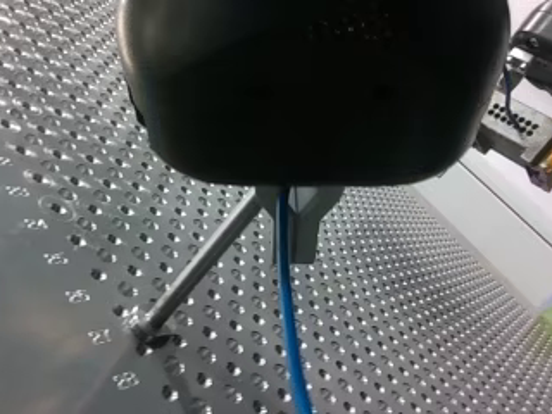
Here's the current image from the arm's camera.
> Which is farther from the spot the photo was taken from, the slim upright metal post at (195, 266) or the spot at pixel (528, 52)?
The farther one is the spot at pixel (528, 52).
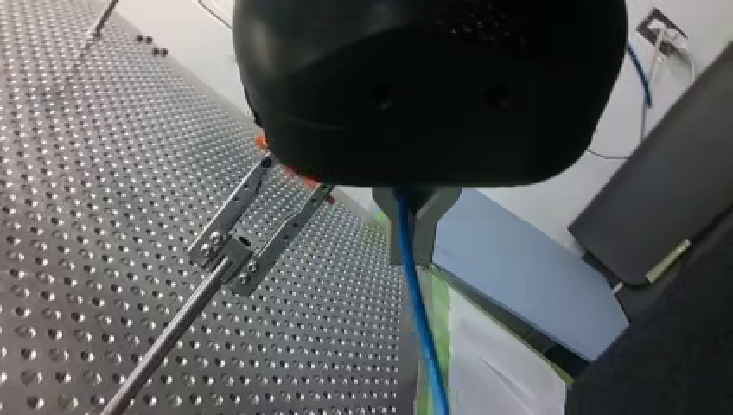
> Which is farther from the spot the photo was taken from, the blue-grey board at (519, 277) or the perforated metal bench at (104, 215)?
The farther one is the blue-grey board.
